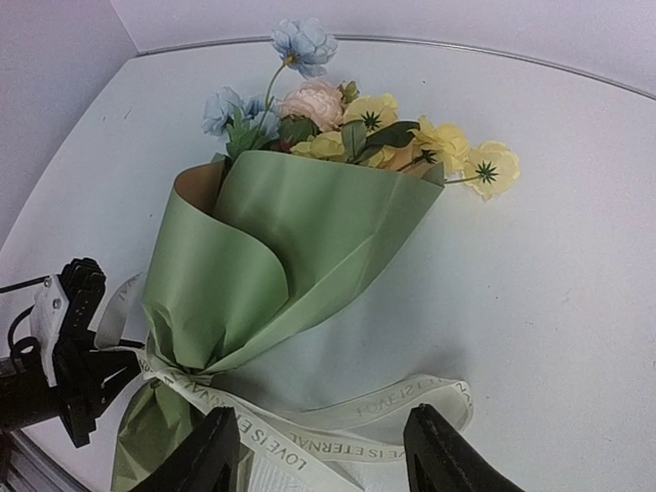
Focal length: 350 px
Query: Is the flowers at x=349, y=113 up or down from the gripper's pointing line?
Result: up
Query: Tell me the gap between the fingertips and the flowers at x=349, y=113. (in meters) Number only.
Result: 0.328
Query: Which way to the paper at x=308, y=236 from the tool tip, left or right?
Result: left
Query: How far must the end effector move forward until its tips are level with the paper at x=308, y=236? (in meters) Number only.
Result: 0.160
